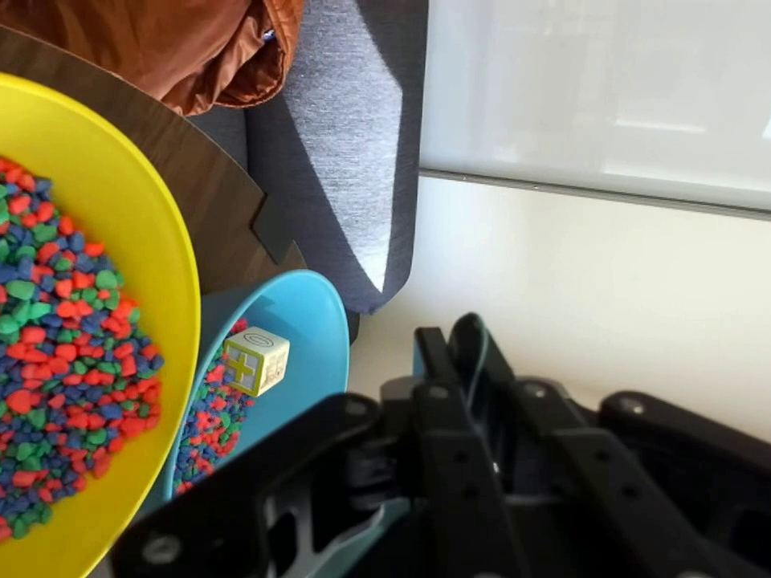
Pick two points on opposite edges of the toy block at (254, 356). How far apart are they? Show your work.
Physical size ~ 4.0 cm
Edges: (241, 391), (264, 331)
Apparent size = sqrt((264 - 241)**2 + (391 - 331)**2) = 64 px
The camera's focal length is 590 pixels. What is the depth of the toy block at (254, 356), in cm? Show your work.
Distance from the camera = focal length * physical size / apparent size = 590 * 4.0 / 64 = 36.9 cm
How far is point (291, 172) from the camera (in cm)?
157.1
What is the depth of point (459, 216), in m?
2.006
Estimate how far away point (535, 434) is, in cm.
11.0
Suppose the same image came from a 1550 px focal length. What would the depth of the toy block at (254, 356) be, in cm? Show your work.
Distance from the camera = focal length * physical size / apparent size = 1550 * 4.0 / 64 = 96.9 cm
